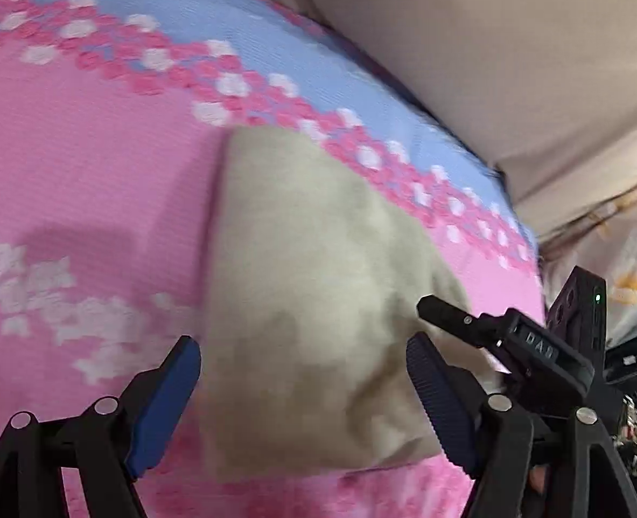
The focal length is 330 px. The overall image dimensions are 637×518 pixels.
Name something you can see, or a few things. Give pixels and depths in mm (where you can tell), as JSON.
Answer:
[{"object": "blue band", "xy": [195, 22]}, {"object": "beige fuzzy knit garment", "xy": [308, 297], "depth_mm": 212}, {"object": "pink floral bedsheet", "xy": [34, 157], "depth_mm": 170}]

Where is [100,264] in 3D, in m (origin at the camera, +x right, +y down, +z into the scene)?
(-0.145, 0.005, 0.188)

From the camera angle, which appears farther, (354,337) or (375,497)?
(375,497)

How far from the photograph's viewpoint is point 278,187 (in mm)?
235

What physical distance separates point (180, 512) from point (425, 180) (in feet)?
1.64

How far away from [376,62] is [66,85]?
514mm

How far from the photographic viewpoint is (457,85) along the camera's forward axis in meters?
0.46

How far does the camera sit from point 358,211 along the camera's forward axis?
0.27m

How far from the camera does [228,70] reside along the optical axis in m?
0.31

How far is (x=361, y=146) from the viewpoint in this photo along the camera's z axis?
16.02 inches

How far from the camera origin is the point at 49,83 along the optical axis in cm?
18.6

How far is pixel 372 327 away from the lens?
0.752 ft

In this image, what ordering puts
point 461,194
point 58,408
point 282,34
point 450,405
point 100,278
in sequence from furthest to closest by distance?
point 461,194
point 282,34
point 100,278
point 58,408
point 450,405

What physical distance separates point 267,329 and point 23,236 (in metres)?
0.18

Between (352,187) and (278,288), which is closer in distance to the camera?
(278,288)

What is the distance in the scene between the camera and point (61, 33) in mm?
197

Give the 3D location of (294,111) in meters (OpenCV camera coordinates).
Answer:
(-0.026, -0.170, 0.355)

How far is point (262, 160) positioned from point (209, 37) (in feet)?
0.71
